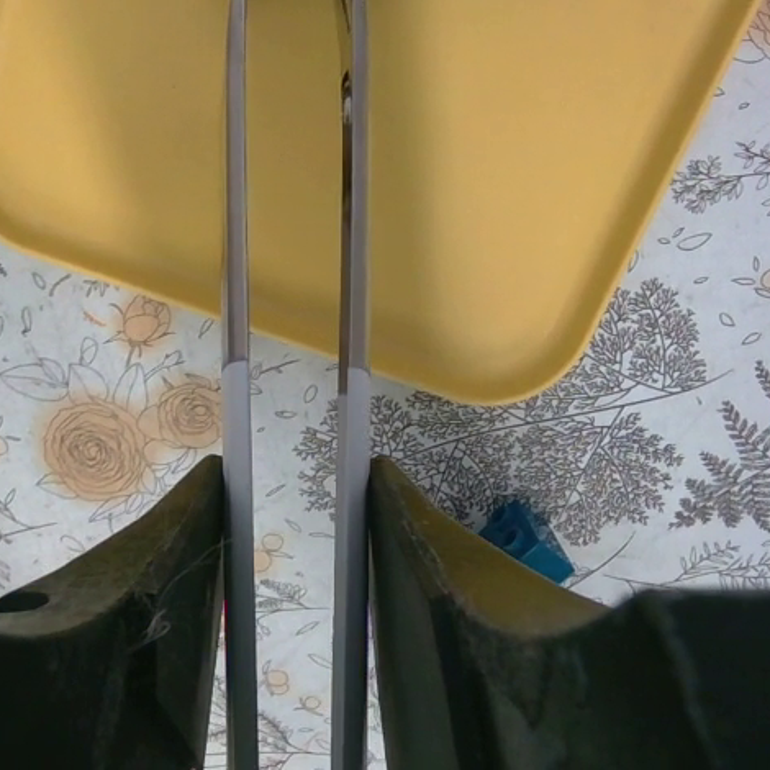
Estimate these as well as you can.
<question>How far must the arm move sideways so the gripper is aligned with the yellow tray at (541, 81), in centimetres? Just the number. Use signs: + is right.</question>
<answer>7.6</answer>
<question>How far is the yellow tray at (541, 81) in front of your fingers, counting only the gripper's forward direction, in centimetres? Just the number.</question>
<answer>13.3</answer>
